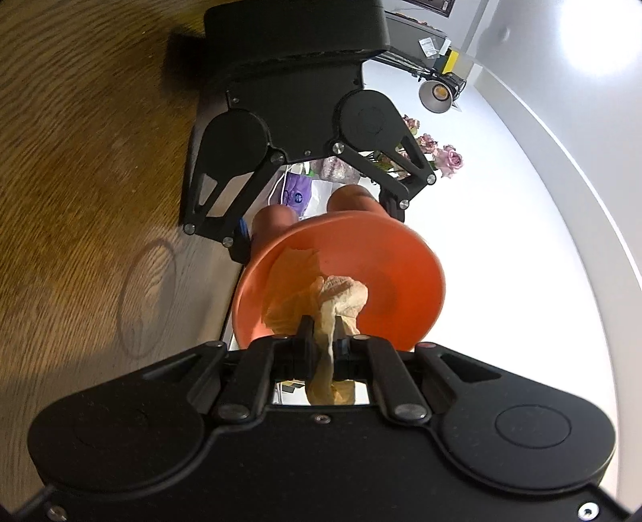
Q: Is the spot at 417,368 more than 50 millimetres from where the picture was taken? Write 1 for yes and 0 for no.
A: 1
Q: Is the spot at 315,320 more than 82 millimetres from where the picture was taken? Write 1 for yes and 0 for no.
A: 1
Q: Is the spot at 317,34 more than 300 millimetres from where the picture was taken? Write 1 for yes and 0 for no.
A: 0
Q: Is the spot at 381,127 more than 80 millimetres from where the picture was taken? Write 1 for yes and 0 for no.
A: 1
